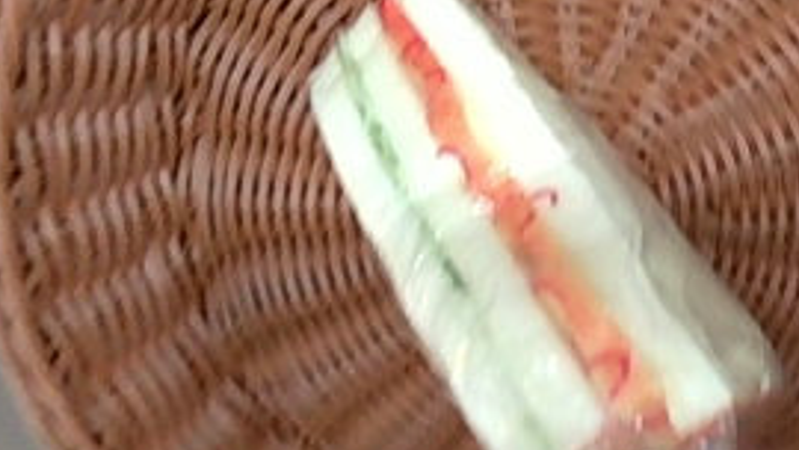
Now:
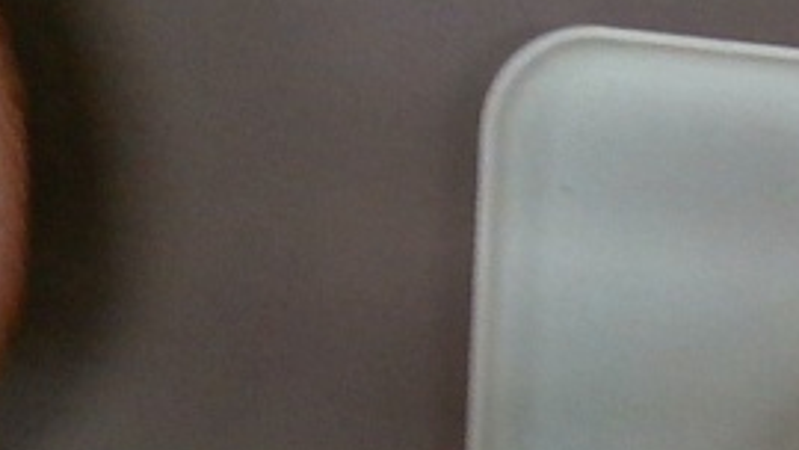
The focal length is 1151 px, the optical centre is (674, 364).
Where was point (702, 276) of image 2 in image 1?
out of view
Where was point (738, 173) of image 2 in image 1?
out of view
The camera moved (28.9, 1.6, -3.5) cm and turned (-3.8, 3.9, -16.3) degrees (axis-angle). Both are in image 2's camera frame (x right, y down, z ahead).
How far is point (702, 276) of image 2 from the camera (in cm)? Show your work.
In image 1: out of view, so can't triangulate
Depth by eye ≈ 37.2 cm
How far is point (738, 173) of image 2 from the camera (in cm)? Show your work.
In image 1: out of view, so can't triangulate
Depth by eye ≈ 36.0 cm
